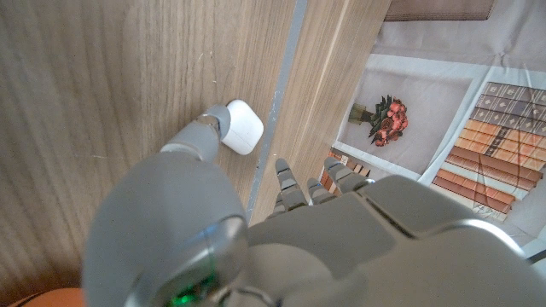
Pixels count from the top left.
the case located at x=241, y=127 camera depth ... 19.5 centimetres.
the surface at x=485, y=12 vs the surface at x=93, y=162 nearer ... The surface at x=93, y=162.
depth reading for the surface at x=356, y=14 ... 29.6 centimetres.
viewer distance to the surface at x=78, y=217 ... 14.2 centimetres.
range to the surface at x=104, y=40 ... 11.1 centimetres.
closer one (the surface at x=343, y=114, the surface at x=432, y=163) ... The surface at x=432, y=163.
